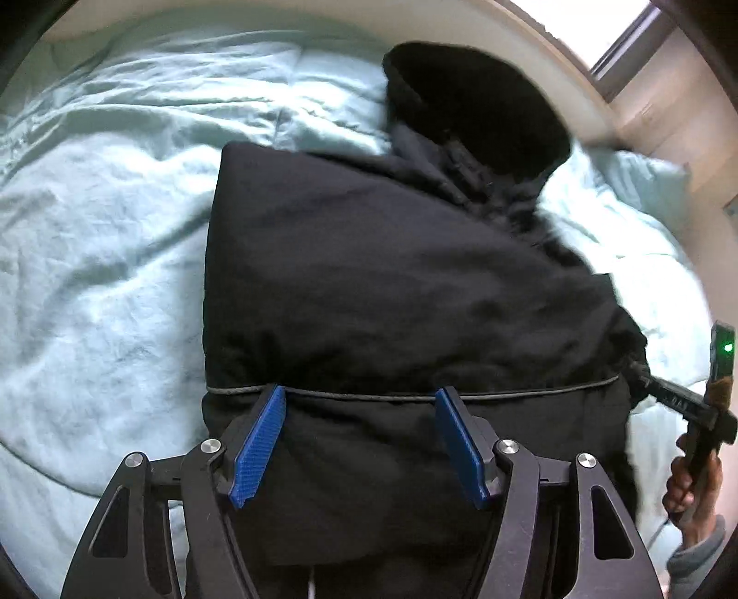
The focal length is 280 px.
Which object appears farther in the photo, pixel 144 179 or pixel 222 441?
pixel 144 179

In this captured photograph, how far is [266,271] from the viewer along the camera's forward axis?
119 millimetres

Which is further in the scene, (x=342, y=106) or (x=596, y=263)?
(x=596, y=263)

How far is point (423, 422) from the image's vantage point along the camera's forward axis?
0.124 metres

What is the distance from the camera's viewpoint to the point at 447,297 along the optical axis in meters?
0.143

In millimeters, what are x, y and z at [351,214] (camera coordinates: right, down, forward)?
(-7, -52, 143)

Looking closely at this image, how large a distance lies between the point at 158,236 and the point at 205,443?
0.458 feet

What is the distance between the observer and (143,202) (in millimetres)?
140

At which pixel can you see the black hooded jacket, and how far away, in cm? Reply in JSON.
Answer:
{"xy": [392, 286], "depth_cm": 13.5}

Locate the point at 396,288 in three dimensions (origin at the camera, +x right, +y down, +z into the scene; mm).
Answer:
(15, -12, 135)

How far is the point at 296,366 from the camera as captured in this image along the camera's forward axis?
0.391ft

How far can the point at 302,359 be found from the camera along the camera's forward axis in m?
0.119

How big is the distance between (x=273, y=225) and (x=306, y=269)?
1.13 inches

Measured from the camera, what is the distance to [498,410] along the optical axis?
5.38 inches

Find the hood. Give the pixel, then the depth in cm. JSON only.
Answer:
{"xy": [480, 106], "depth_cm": 23.5}

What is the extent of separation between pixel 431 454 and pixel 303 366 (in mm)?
72

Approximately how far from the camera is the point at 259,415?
0.292ft

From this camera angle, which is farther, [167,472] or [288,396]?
[288,396]

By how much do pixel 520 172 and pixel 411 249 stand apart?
0.784ft

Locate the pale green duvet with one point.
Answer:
(106, 258)
